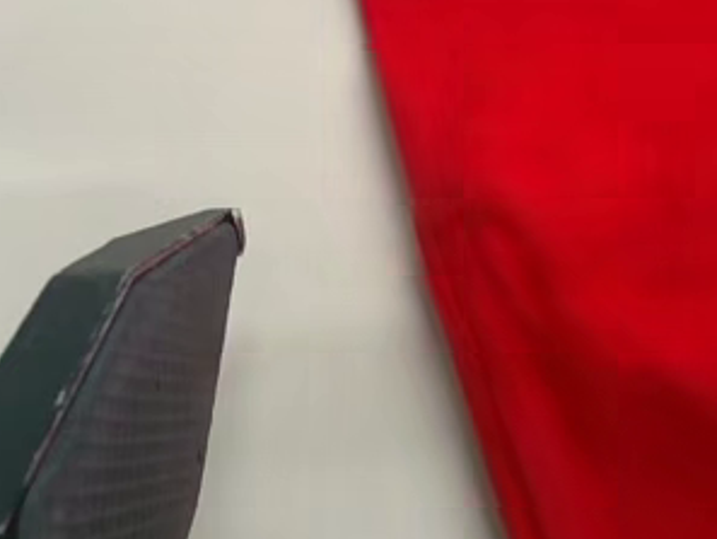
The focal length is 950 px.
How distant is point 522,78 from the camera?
0.124 meters

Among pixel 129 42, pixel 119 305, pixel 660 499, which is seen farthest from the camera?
pixel 129 42

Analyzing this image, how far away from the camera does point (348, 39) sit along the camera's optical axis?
13.7cm

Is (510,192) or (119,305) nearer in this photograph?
(119,305)

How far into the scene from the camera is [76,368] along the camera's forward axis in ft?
0.221

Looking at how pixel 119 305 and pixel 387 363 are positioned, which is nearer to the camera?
pixel 119 305

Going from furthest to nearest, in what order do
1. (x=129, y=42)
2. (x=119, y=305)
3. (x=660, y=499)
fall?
1. (x=129, y=42)
2. (x=660, y=499)
3. (x=119, y=305)

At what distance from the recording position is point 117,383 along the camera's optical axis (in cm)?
7.2

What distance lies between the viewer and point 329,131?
129mm

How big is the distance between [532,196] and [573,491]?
0.111 feet

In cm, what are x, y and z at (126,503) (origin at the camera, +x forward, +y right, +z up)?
(7.3, -1.6, -1.7)

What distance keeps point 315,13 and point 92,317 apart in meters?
0.081

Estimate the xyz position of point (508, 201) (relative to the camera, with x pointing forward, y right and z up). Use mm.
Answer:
(112, 18, 8)

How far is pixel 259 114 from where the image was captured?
13.1 centimetres

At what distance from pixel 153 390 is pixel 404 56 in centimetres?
6.7

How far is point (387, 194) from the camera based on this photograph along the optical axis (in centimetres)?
12.4

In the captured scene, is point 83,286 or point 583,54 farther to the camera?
point 583,54

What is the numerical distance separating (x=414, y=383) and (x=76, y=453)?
0.052 metres

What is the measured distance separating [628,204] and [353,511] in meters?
0.047

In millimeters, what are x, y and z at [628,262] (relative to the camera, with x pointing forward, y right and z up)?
(109, 31, 1)

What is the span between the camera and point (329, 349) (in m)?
0.114

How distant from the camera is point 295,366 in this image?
0.372ft

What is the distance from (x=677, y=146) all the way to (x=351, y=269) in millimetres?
44
